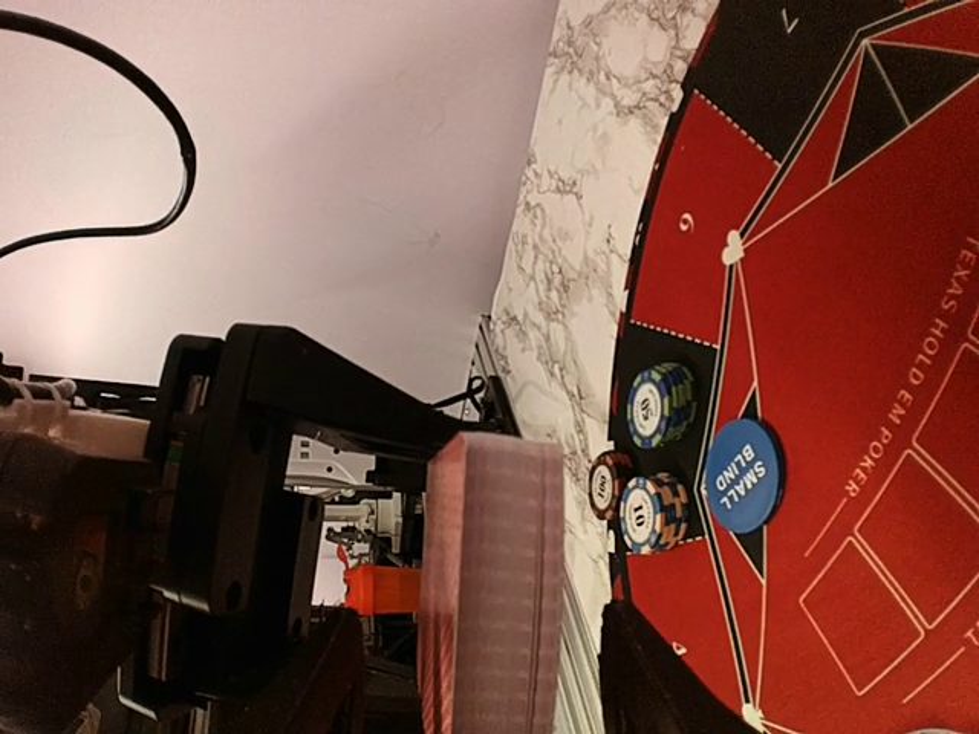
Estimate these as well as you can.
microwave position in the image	not in frame
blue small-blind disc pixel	column 745, row 476
